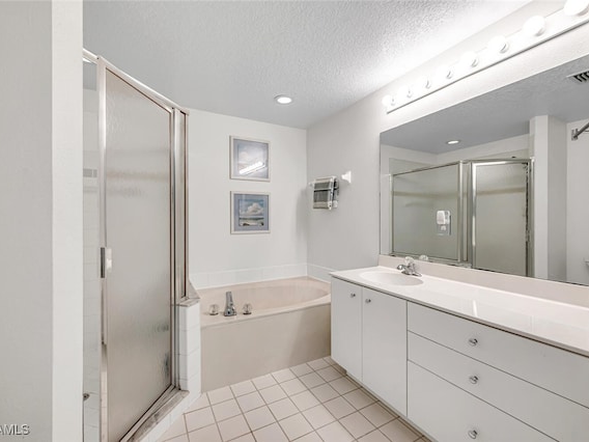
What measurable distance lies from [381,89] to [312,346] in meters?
2.25

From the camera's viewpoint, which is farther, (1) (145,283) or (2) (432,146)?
(2) (432,146)

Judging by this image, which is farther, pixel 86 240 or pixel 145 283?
pixel 145 283

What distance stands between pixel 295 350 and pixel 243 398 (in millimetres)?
531

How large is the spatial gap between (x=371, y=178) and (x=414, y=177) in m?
0.39

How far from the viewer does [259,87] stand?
2023 millimetres

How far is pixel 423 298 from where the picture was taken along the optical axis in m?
1.30

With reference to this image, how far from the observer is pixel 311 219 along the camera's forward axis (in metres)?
3.03

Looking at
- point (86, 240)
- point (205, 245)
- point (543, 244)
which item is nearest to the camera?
point (86, 240)

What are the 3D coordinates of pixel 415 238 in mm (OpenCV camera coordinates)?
(916, 130, 1900)

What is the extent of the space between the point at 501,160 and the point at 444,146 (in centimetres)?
35

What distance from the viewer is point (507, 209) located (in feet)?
4.65

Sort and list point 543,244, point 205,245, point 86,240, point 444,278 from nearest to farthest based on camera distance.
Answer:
point 86,240 → point 543,244 → point 444,278 → point 205,245

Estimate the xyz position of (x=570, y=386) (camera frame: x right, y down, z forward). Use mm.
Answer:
(893, 535, 820)

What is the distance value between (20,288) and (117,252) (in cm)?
62

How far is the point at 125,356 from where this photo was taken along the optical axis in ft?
3.95

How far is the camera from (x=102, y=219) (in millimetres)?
1052

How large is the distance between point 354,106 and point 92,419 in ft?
9.11

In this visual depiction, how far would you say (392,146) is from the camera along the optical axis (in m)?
2.03

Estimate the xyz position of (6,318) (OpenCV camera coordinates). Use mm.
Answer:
(-656, 221, 547)

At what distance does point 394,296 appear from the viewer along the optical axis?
1406mm

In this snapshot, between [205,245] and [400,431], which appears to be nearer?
[400,431]

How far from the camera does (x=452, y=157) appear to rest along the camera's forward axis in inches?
65.5
